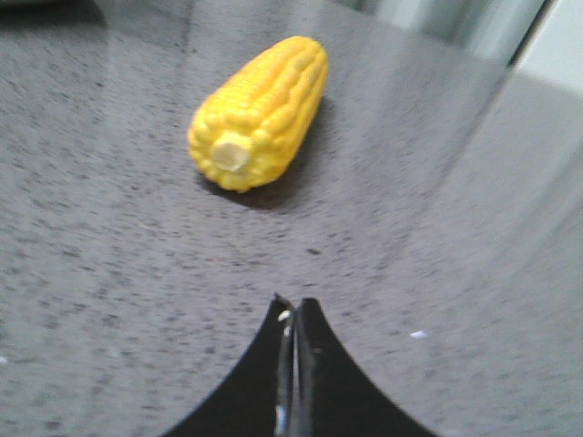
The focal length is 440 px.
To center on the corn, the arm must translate left.
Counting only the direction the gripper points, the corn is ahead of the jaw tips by 0.091 m.
